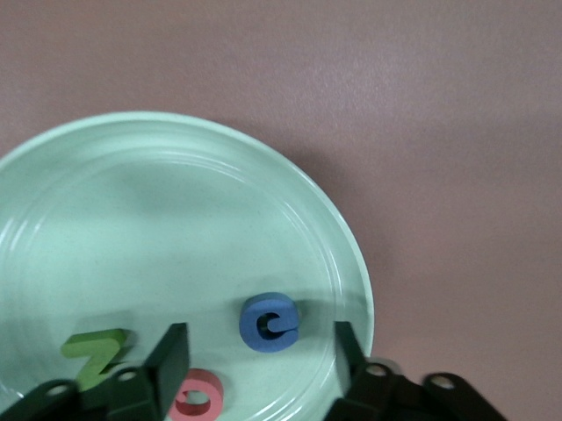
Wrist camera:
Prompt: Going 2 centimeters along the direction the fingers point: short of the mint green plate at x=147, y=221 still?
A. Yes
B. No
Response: B

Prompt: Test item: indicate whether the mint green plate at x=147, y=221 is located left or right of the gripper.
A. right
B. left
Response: B

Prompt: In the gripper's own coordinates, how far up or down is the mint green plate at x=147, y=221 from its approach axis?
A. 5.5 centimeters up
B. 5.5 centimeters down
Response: A

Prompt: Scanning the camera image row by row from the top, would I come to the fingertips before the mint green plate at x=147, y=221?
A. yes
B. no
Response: B

